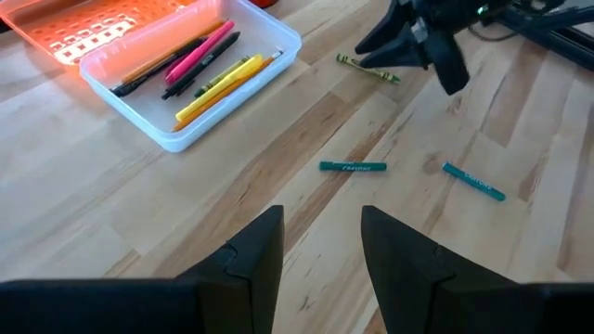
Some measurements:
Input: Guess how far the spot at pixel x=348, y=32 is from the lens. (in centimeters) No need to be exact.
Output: 45 cm
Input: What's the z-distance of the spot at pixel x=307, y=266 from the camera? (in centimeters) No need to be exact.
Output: 26 cm
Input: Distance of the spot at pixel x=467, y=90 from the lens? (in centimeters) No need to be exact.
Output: 43 cm
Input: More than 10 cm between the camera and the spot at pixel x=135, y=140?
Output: yes
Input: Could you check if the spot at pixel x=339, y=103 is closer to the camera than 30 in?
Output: yes
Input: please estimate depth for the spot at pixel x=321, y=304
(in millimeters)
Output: 249 mm
